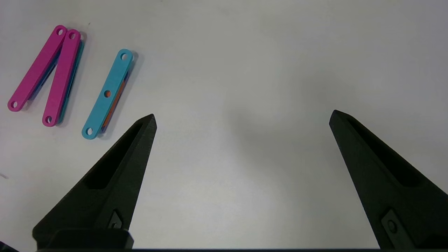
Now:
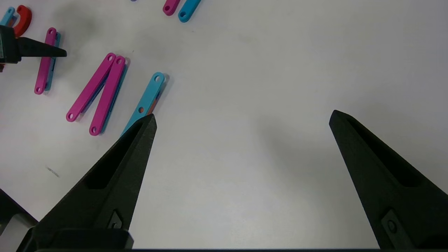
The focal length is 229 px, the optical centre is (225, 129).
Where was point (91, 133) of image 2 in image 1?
[45, 123]
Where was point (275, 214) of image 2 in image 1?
[267, 197]
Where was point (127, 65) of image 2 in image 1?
[83, 41]
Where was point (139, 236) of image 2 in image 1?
hidden
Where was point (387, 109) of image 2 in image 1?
[372, 85]
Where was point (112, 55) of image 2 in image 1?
[62, 28]
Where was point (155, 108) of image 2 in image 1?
[124, 91]
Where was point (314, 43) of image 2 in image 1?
[299, 16]
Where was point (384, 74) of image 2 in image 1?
[368, 49]
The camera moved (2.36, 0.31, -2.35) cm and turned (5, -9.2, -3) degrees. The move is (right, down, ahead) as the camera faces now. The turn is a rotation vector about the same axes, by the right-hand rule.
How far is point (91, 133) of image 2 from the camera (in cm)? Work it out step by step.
Same point in image 1: (45, 123)
Lens distortion: small
Corrected for the turn = (45, 123) rotated by (-5, 9.2, 3) degrees = (98, 135)
Disparity in x = 98 - 91 = 7 px, too small to triangulate
Depth by eye ≈ 33.9 cm
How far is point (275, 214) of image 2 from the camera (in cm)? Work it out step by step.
Same point in image 1: (267, 197)
Lens distortion: small
Corrected for the turn = (267, 197) rotated by (-5, 9.2, 3) degrees = (304, 226)
Disparity in x = 304 - 275 = 29 px
Pixels from centre = 304 - 225 = 79 px
Depth = (focal length · move right - pixels from centre · move ahead) / disparity = (229 · 2.36 - 79 · (-2.35)) / 29 = (540.44 - (-185.65)) / 29 = 726.09 / 29 = 25.0 cm
